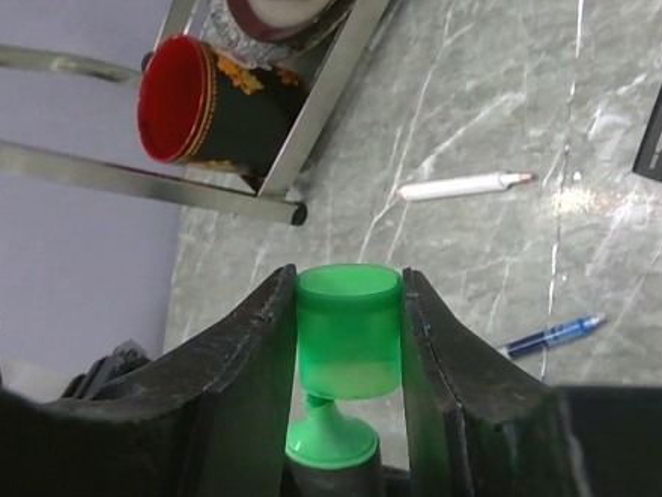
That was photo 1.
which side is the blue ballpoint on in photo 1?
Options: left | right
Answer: right
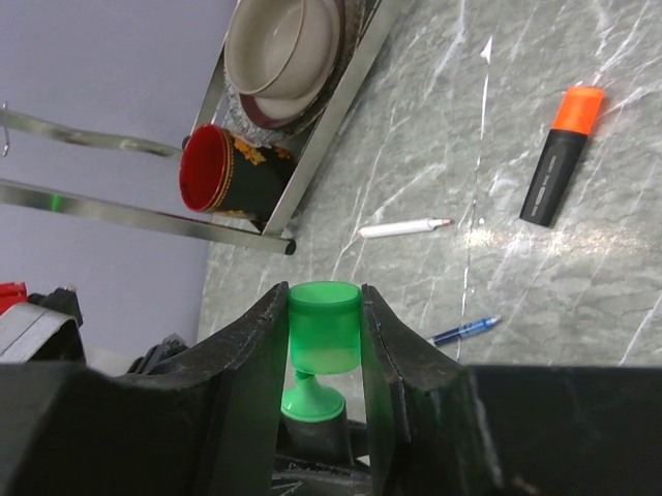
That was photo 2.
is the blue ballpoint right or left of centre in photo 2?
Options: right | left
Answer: right
